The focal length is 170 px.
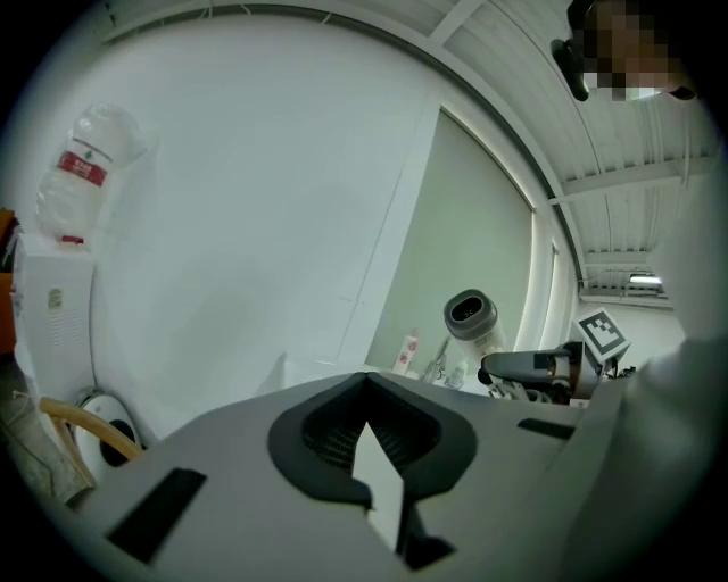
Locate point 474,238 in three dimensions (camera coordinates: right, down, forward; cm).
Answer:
(65.8, -31.6, 89.0)

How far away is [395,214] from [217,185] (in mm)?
570

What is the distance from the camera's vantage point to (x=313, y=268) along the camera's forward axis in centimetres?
47.7

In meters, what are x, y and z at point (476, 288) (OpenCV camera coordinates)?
(0.663, -0.018, 0.909)

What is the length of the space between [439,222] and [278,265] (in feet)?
2.490

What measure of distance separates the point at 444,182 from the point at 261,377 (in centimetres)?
118.8

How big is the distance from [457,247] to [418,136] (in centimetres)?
57.7

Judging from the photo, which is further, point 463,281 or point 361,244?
point 463,281

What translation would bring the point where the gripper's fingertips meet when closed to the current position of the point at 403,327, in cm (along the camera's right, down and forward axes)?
(16.8, 11.0, 63.2)

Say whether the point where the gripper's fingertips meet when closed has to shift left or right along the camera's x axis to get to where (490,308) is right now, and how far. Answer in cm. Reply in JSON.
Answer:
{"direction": "right", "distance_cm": 14.3}

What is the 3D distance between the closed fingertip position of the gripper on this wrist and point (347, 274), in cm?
41.8

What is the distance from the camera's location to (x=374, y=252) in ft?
1.755

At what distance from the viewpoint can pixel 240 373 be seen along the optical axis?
0.414 m

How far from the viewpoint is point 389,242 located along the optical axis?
0.551 metres

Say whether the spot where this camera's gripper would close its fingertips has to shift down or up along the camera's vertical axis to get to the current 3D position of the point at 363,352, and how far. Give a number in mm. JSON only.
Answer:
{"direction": "down", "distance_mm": 149}

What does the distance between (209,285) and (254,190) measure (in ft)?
0.982

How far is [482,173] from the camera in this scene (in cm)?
93.1

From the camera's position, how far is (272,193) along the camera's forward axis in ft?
1.392

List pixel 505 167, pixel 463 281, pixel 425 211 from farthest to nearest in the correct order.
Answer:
pixel 505 167 → pixel 463 281 → pixel 425 211

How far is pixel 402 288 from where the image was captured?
729mm

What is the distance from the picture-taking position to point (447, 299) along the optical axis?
0.828 meters

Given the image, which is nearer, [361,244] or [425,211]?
[361,244]

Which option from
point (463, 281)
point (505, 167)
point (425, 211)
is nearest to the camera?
point (425, 211)

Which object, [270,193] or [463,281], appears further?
[463,281]

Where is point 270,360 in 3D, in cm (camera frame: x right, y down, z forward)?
(-27.2, 20.4, 44.4)

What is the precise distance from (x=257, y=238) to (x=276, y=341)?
297 mm

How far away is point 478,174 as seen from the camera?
91.0 centimetres
